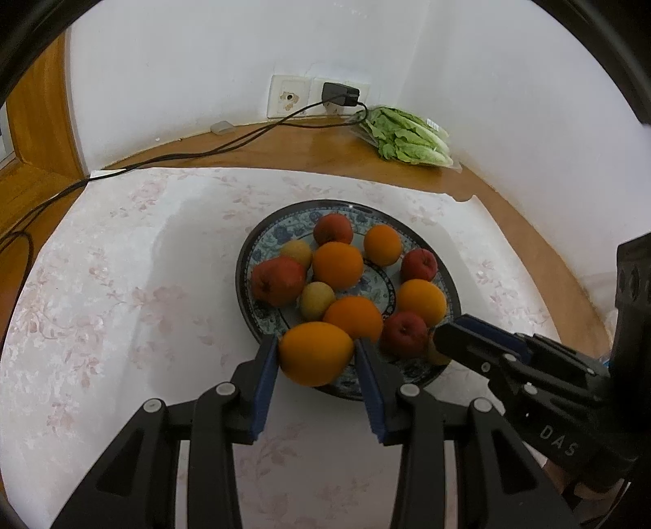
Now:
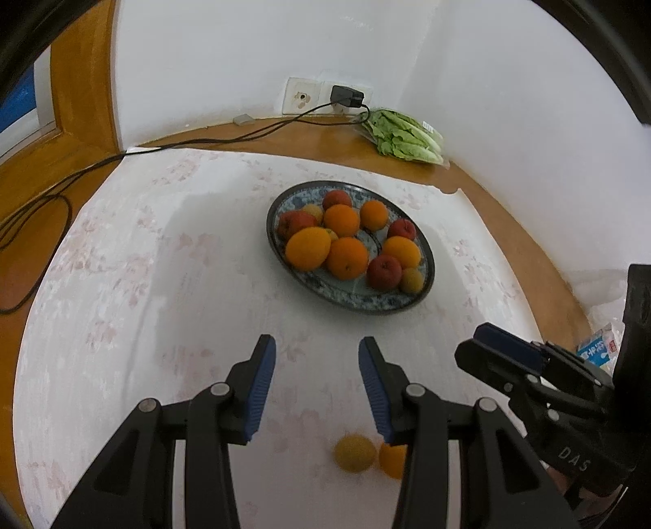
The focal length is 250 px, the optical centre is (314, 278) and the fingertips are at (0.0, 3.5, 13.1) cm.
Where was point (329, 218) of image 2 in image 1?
[323, 263]
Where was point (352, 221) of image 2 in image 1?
[353, 265]
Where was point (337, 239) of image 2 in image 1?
[334, 299]
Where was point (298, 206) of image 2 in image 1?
[281, 241]
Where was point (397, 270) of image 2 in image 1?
[420, 334]
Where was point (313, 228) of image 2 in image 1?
[302, 286]
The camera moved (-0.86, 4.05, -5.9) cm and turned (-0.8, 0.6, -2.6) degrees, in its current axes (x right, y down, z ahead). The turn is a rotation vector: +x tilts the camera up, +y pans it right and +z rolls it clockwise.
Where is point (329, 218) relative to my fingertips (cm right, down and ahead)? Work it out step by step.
In image 1: (323, 263)
Lens distortion: small
Without the rotation = (323, 263) rotated by (0.8, -0.6, 2.6) degrees = (321, 260)
Disparity in y = 260 - 218 = 42 px
Pixels from centre = 260 - 278 = -18 px
Depth = (focal length × move down - pixels from centre × move ahead) / disparity = (250 × 4.05 - (-18) × (-5.9)) / 42 = (1012.5 - 106.2) / 42 = 906.3 / 42 = 21.6 cm
Right of the camera = (x - centre x) × depth / focal length = (329 - 314) × 21.6 / 250 = 1.3 cm
Down from the camera = (y - centre y) × depth / focal length = (218 - 278) × 21.6 / 250 = -5.2 cm
Offset = (right, down, depth) - fingertips = (1.3, -5.2, 21.6) - (0.0, 3.5, 13.1) = (1.3, -8.7, 8.5) cm
Would the fingertips close on that exact spot? no
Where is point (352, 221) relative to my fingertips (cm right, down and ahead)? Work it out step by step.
In image 1: (353, 265)
Lens distortion: small
Without the rotation = (353, 265) rotated by (0.8, -0.6, 2.6) degrees = (351, 263)
Disparity in y = 263 - 221 = 42 px
Pixels from centre = 263 - 278 = -15 px
Depth = (focal length × move down - pixels from centre × move ahead) / disparity = (250 × 4.05 - (-15) × (-5.9)) / 42 = (1012.5 - 88.5) / 42 = 924 / 42 = 22.0 cm
Right of the camera ≈ 3.4 cm
Down from the camera ≈ -5.2 cm
Offset = (right, down, depth) - fingertips = (3.4, -5.2, 22.0) - (0.0, 3.5, 13.1) = (3.4, -8.7, 8.9) cm
Would the fingertips close on that exact spot? no
